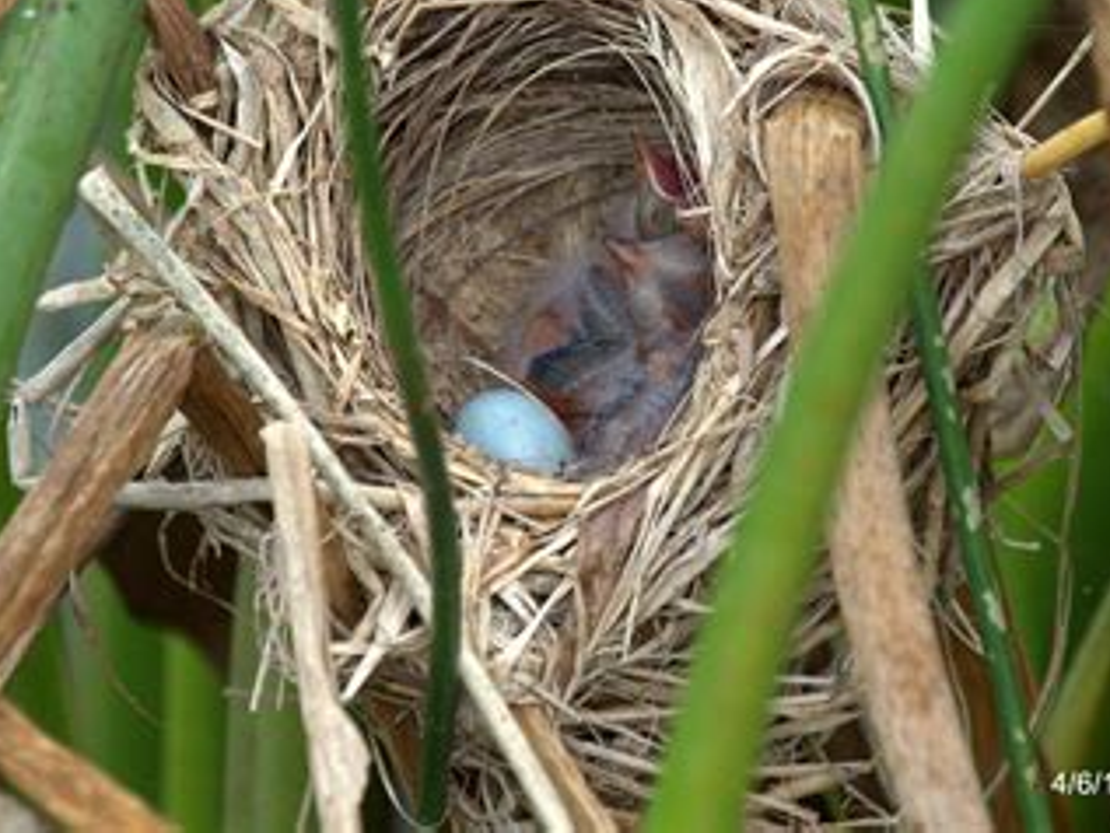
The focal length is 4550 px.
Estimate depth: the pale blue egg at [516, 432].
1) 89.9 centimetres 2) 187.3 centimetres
1
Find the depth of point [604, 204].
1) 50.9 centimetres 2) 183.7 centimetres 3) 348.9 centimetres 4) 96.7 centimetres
4
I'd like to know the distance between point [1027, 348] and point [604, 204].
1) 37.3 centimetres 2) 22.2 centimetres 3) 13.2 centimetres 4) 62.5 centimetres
2
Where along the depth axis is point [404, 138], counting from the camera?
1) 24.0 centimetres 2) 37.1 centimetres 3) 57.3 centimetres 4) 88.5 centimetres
4
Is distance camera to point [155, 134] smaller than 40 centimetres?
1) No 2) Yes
1
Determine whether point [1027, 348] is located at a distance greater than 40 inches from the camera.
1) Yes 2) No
2
